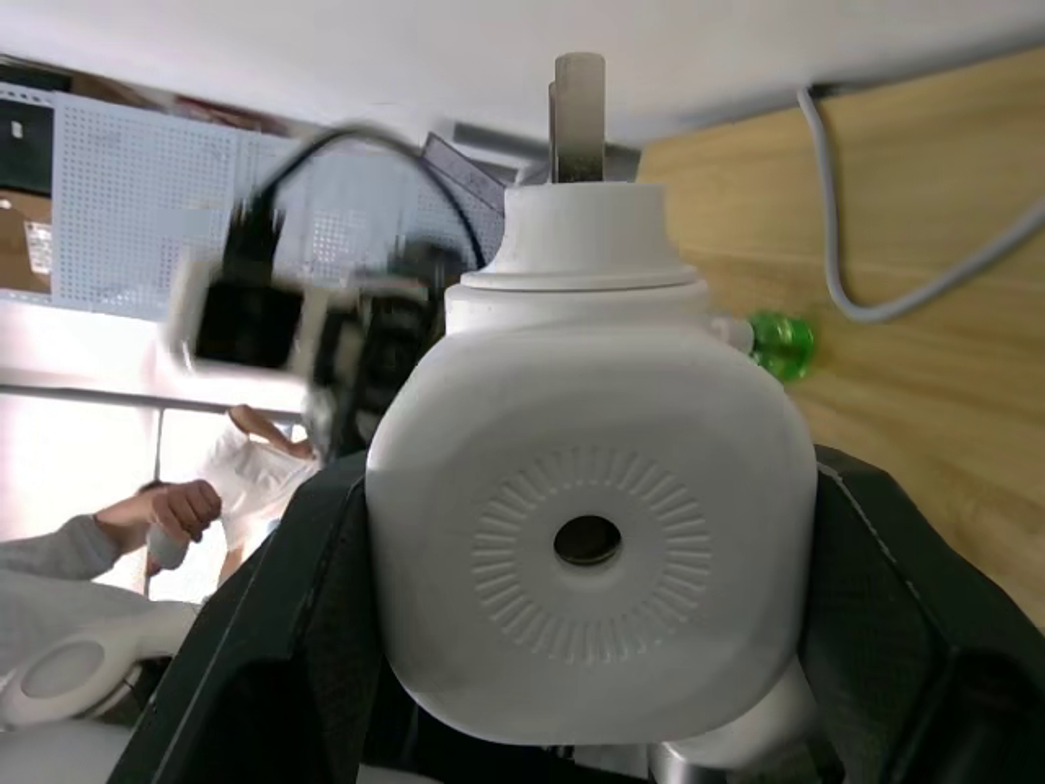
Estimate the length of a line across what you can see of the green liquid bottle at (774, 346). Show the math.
Real size ≈ 3.6 cm
Edge pixels: (753, 346), (813, 346)
Size in pixels = 813 − 753 = 60 px
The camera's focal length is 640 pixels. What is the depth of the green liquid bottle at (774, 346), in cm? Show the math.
Depth = focal length × real size ÷ size in pixels = 640 × 3.6 ÷ 60 = 38.4 cm
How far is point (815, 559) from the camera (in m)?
0.08
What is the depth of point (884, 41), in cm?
32.1
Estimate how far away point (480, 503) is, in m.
0.08
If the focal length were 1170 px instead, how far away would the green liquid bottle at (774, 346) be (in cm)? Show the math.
Depth = focal length × real size ÷ size in pixels = 1170 × 3.6 ÷ 60 = 70.2 cm
